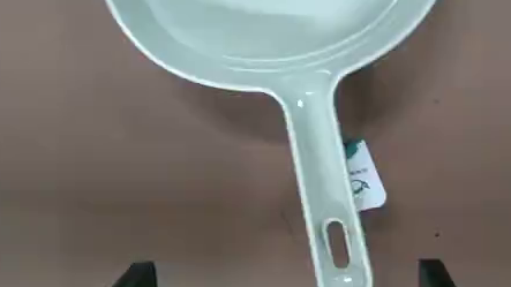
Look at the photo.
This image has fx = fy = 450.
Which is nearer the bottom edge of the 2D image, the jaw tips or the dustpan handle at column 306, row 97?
the jaw tips
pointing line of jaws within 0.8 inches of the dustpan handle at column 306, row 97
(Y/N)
N
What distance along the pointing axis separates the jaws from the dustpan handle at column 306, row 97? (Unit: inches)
4.5
